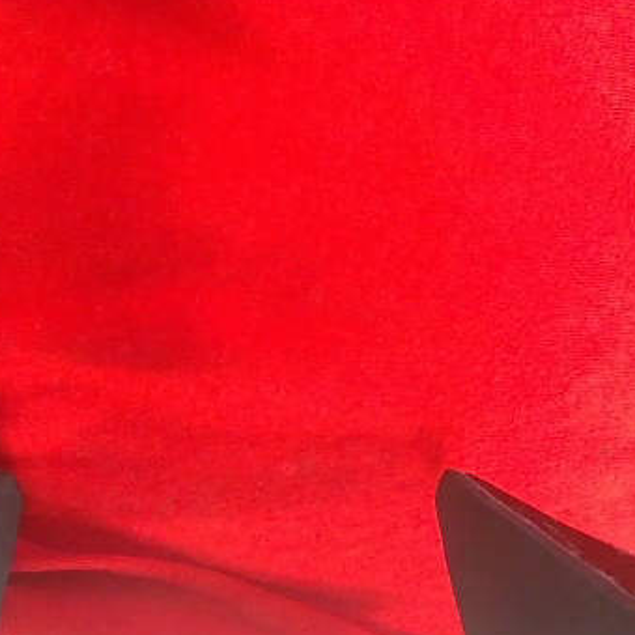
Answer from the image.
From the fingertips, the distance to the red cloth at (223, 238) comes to 5.0 cm.
